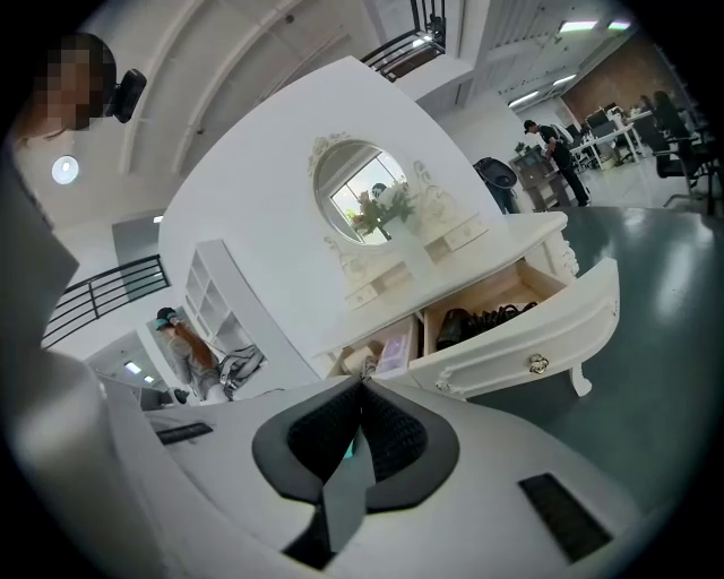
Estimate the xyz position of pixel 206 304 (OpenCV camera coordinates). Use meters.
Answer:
(-1.461, 0.152, 1.264)

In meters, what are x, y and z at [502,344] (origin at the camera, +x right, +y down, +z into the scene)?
(0.203, 0.081, 0.200)

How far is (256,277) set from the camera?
1226mm

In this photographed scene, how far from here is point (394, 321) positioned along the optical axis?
49.2cm

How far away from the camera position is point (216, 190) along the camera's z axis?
1.080 m

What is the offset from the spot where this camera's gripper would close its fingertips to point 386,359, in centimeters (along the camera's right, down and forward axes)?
(6.8, 12.9, 31.3)

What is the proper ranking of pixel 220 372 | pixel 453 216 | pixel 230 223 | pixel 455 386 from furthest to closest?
pixel 230 223, pixel 220 372, pixel 453 216, pixel 455 386

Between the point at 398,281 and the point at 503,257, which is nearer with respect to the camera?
the point at 503,257

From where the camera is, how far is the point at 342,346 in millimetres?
570

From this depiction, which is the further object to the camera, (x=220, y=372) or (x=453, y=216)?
(x=220, y=372)

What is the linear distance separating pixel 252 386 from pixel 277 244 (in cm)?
99.0

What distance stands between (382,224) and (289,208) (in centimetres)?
66.1

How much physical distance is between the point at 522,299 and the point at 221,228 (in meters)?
1.929

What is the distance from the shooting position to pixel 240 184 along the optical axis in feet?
3.233

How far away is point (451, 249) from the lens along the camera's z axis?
623mm

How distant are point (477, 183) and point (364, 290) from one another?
72.5 centimetres

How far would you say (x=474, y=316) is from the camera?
1.143ft

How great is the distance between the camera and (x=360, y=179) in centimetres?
75.8

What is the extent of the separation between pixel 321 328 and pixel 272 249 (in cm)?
64.4

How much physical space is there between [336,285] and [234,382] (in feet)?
3.253

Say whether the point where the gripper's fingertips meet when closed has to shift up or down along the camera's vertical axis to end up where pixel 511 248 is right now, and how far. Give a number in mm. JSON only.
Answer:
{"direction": "up", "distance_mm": 147}

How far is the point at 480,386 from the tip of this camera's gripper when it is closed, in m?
0.272

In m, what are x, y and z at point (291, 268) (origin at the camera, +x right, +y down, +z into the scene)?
(-0.467, -0.131, 1.065)

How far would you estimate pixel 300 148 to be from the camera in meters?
0.767

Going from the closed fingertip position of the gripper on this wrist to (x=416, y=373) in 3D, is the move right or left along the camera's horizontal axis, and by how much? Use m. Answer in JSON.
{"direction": "right", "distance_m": 0.103}

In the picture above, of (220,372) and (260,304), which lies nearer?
(220,372)

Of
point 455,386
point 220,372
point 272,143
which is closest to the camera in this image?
point 455,386
